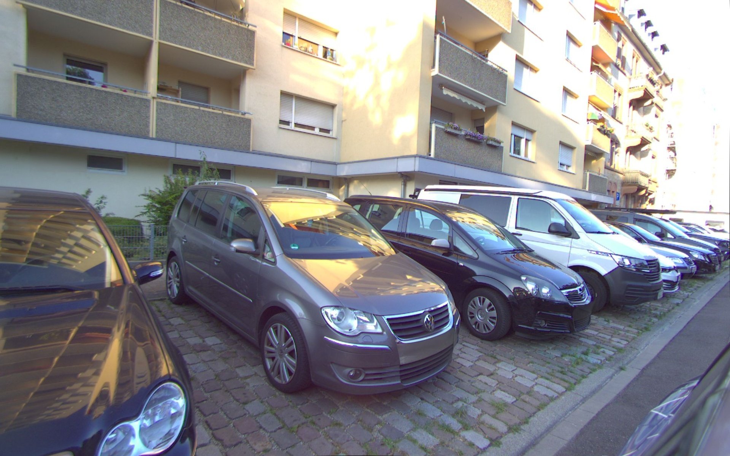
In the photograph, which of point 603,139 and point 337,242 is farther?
point 603,139

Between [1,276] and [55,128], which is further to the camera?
[55,128]

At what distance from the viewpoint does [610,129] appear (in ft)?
74.9

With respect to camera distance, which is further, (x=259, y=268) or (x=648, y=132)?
(x=648, y=132)

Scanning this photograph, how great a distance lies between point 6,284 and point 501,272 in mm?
4357

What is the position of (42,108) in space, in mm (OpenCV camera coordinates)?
(-7712, -2677, 9150)

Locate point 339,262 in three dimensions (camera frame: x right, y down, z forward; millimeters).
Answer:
(-179, 325, 3327)

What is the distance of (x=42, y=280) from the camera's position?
7.12 feet

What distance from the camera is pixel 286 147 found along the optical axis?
13.5 metres

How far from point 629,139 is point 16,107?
33.5 m

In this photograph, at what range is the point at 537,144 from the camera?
1766 centimetres

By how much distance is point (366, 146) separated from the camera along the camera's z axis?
13832mm

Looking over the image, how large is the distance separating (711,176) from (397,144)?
172 ft

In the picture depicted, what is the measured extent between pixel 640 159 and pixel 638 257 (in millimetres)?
30525

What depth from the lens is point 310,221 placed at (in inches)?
168

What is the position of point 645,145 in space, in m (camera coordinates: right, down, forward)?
(21.77, -5.74, 28.83)

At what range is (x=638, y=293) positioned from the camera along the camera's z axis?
19.0ft

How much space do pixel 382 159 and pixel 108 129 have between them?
7.72 m

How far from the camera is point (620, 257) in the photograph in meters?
5.89

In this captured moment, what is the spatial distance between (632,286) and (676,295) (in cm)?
343

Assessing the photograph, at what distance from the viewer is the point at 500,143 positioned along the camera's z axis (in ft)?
47.4

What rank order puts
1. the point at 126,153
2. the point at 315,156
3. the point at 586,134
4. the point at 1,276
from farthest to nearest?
the point at 586,134
the point at 315,156
the point at 126,153
the point at 1,276

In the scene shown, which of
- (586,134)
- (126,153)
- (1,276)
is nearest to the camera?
(1,276)
